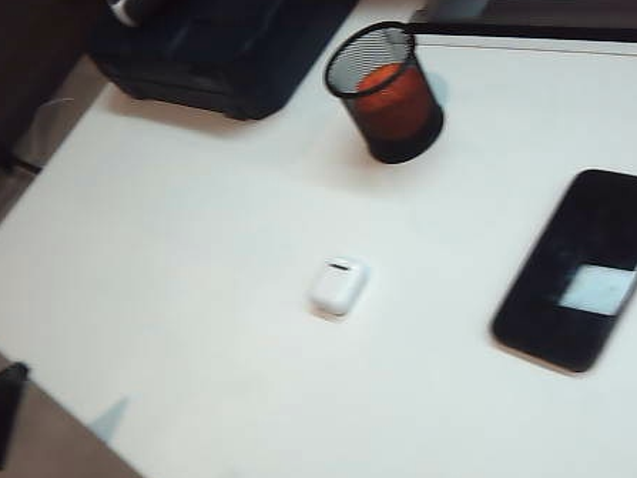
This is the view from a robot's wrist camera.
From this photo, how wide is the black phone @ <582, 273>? The black phone @ <582, 273>: about 8.0 cm.
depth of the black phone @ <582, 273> The black phone @ <582, 273> sits about 48.4 cm away.
